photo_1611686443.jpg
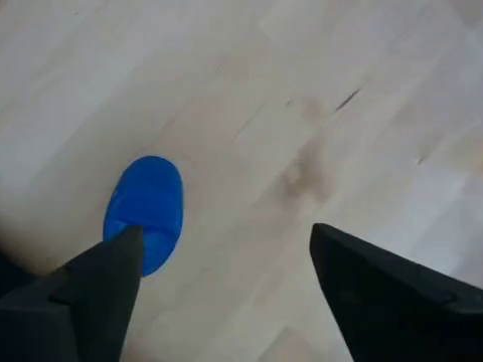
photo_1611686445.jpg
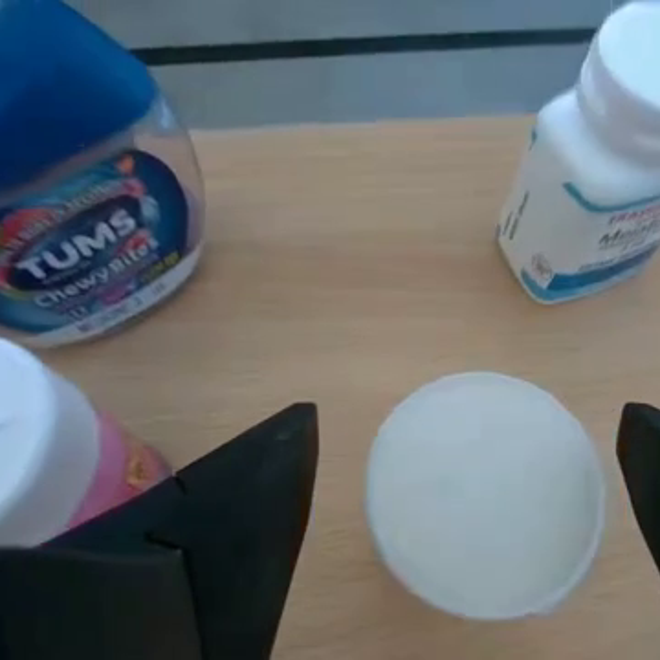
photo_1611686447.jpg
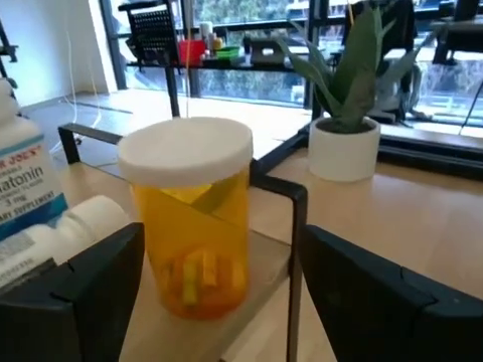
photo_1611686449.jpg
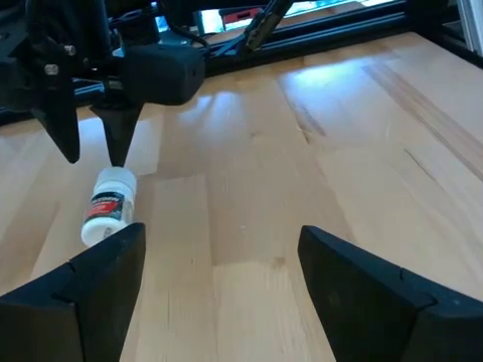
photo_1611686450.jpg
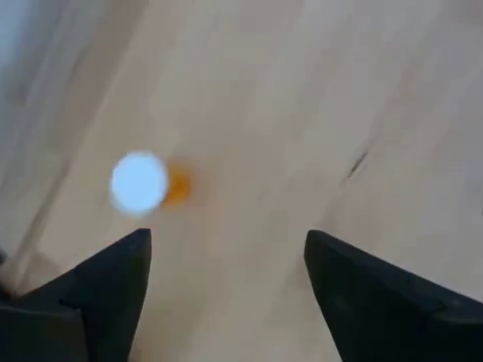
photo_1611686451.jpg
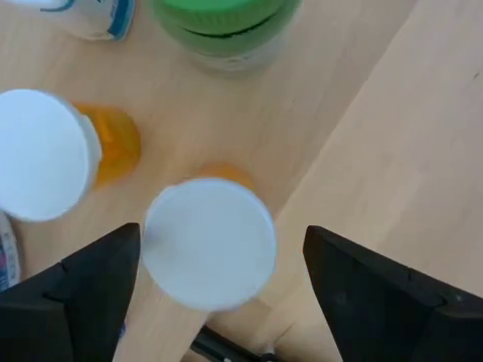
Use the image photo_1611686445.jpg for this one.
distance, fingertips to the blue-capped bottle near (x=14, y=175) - 0.104 m
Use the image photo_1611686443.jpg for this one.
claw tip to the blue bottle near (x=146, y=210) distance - 0.076 m
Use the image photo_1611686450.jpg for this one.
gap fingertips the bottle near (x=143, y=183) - 0.136 m
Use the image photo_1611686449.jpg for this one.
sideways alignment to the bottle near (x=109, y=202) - Left 0.075 m
